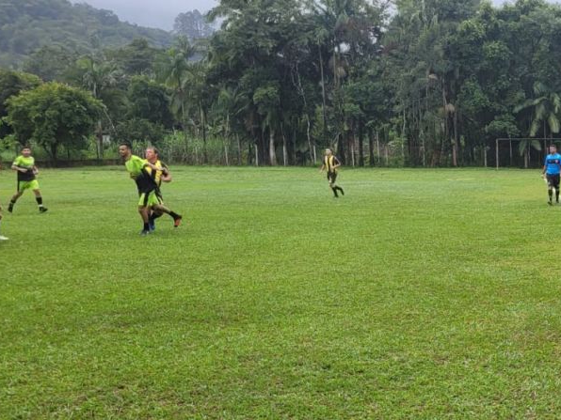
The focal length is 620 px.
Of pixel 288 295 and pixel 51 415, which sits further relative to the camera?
pixel 288 295

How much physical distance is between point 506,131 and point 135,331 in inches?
1759

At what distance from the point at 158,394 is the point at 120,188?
78.3 feet

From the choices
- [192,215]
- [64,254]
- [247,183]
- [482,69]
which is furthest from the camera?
[482,69]

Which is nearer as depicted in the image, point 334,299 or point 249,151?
point 334,299

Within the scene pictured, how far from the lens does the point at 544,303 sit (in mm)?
6344

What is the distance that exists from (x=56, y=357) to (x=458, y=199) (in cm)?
1574

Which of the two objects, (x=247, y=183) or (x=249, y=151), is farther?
(x=249, y=151)

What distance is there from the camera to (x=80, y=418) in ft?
12.9

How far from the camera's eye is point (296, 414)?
3943 mm

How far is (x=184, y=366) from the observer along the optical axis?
4.74 metres

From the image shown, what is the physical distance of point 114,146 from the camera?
62.8 metres

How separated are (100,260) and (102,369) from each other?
15.5ft

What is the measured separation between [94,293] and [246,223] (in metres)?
6.83

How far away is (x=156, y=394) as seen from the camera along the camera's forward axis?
14.0 ft

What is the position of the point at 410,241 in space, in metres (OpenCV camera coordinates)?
(2.21, 0.54, 10.48)

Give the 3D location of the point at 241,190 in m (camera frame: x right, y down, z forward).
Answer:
(-1.60, -0.81, 25.25)

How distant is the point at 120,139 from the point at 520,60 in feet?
125

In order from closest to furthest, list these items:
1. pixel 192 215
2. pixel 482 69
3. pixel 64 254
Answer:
pixel 64 254, pixel 192 215, pixel 482 69

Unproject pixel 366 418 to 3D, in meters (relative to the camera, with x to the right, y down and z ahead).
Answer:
(0.54, 1.31, 3.87)

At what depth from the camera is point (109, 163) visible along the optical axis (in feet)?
191

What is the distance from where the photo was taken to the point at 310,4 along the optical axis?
52.5m

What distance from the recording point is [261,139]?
5726 cm
